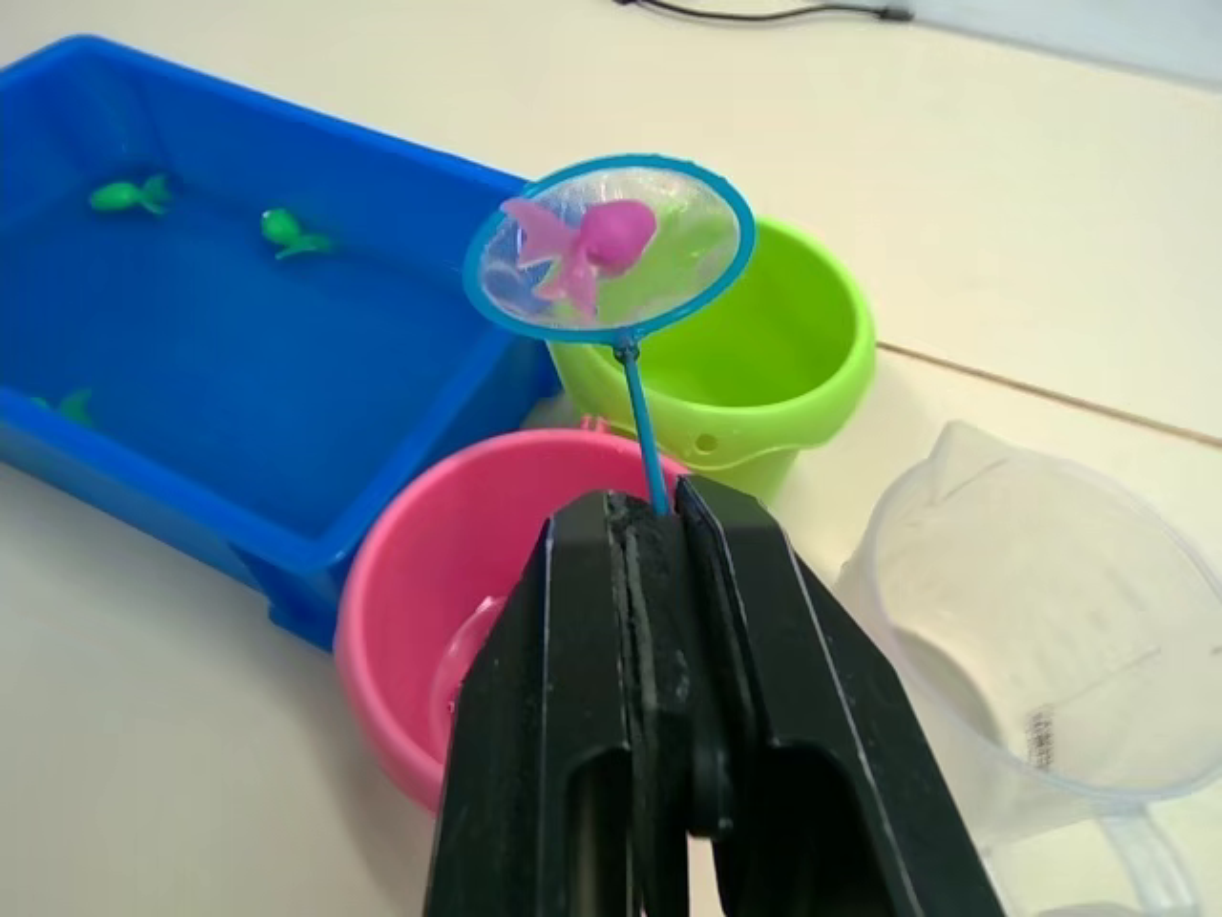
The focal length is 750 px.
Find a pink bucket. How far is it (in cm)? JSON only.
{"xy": [447, 639], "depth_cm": 23.4}
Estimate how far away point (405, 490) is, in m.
0.206
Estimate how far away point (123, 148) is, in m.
0.387
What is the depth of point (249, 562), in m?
0.220
